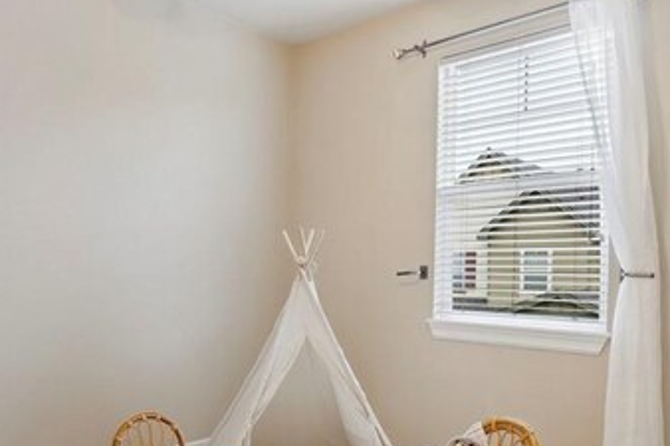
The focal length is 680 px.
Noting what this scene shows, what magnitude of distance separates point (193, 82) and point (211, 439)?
6.47ft

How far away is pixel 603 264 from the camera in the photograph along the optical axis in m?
3.15

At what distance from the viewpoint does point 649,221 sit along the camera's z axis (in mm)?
2945

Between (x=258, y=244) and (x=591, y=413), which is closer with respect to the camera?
(x=591, y=413)

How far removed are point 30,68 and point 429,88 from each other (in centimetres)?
204

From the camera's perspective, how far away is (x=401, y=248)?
3.90 m

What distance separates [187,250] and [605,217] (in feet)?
6.97

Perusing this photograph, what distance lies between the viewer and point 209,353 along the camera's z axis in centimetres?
387

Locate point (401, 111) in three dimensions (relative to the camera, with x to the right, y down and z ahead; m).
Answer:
(0.36, -0.62, 3.94)

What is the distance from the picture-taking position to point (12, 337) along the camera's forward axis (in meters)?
2.96

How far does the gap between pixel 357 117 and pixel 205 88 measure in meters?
0.92

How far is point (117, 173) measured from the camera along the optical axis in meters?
3.44

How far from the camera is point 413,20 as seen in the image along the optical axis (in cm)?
390

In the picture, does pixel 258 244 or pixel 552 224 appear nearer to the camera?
pixel 552 224

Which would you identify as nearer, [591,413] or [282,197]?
[591,413]

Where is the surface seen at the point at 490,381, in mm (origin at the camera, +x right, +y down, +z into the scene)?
(774, 801, 3453)

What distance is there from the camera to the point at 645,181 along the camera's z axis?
2959 millimetres

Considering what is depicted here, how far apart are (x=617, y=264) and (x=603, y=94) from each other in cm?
73

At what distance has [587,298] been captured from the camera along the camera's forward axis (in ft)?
10.6

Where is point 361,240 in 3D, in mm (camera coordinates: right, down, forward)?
(152, 112, 4093)

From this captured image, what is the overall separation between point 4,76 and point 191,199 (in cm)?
118
